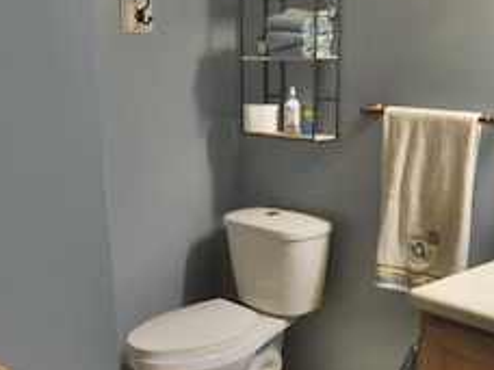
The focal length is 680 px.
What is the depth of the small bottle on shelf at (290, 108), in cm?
240.3
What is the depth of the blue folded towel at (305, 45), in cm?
229.1
